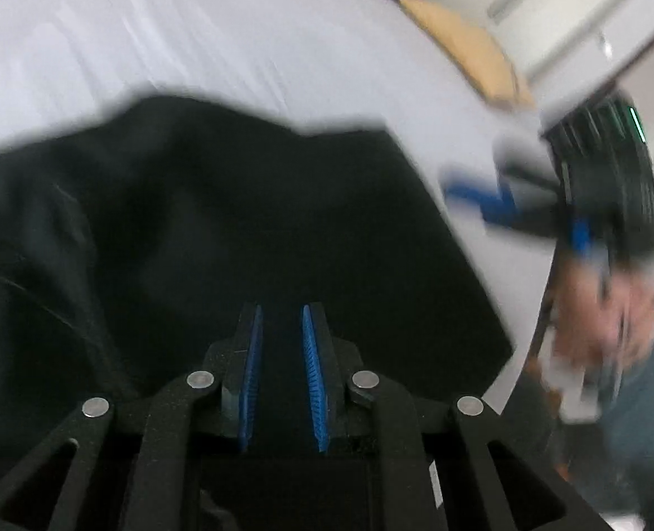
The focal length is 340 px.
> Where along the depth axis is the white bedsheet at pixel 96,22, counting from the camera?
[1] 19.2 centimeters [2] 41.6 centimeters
1
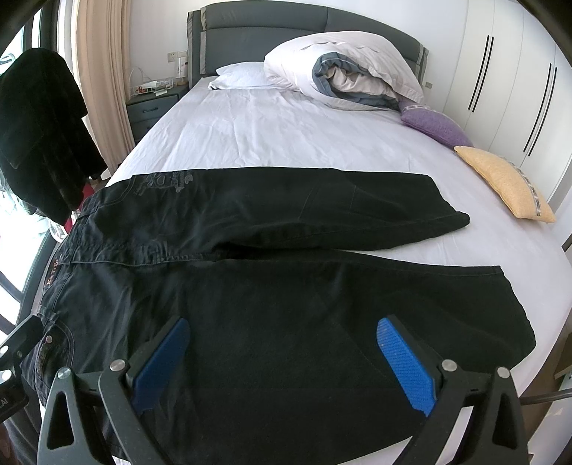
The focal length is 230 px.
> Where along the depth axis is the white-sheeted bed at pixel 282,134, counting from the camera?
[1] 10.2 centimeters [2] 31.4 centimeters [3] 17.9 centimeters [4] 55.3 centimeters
4
